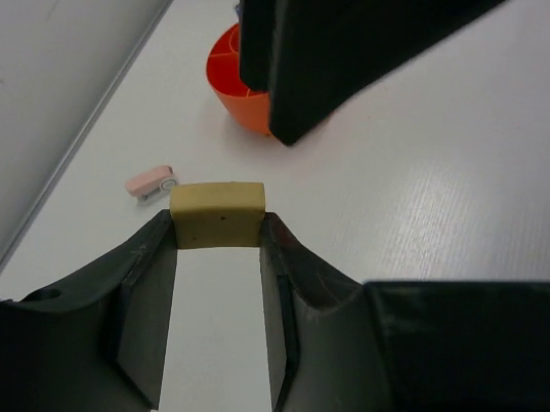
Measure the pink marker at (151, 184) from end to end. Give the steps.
Actual size: about 6.2 cm
Endpoints: (130, 193), (173, 175)
Apparent size = sqrt((173 - 130)^2 + (193 - 175)^2) = 47 px
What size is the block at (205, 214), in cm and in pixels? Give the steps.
Actual size: about 3.0 cm
Endpoints: (172, 216), (264, 213)
Apparent size = sqrt((264 - 172)^2 + (216 - 213)^2) = 92 px
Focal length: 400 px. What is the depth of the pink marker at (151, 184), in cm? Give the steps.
Distance = focal length * actual size / apparent size = 400 * 6.2 / 47 = 52.8 cm
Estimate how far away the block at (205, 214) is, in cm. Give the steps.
Distance = focal length * actual size / apparent size = 400 * 3.0 / 92 = 13.0 cm
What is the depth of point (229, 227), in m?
0.134
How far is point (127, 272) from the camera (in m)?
0.089
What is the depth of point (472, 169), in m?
0.405
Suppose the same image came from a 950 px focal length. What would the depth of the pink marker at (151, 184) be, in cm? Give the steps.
Distance = focal length * actual size / apparent size = 950 * 6.2 / 47 = 125.3 cm
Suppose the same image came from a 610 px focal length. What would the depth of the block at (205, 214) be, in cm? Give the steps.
Distance = focal length * actual size / apparent size = 610 * 3.0 / 92 = 19.9 cm
